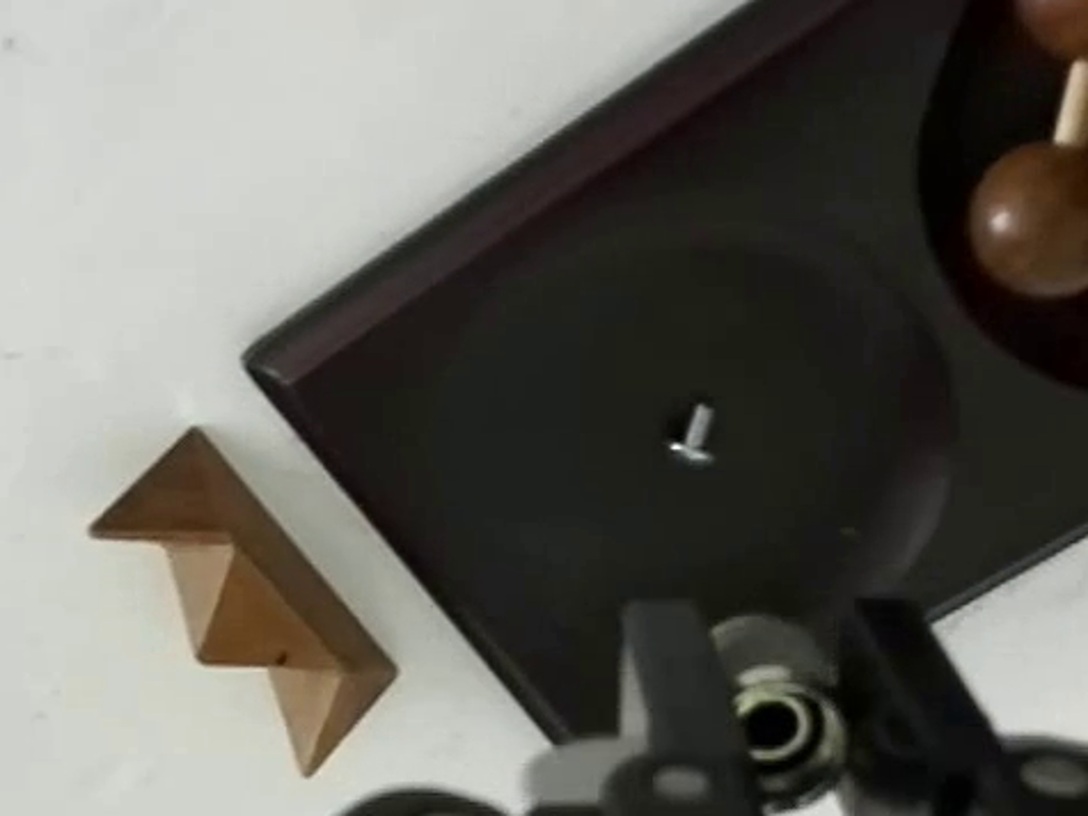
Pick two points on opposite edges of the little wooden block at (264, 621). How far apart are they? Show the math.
Real size ~ 6.1 cm
Edges: (143, 476), (352, 727)
Apparent size = sqrt((352 - 143)**2 + (727 - 476)**2) = 327 px
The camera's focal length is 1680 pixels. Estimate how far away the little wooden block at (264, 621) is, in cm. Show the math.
Depth = focal length * real size / apparent size = 1680 * 6.1 / 327 = 31.3 cm
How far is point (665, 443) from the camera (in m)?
0.294
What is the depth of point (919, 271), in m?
0.277
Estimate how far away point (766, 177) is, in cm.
27.1
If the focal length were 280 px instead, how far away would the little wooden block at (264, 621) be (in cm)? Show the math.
Depth = focal length * real size / apparent size = 280 * 6.1 / 327 = 5.2 cm
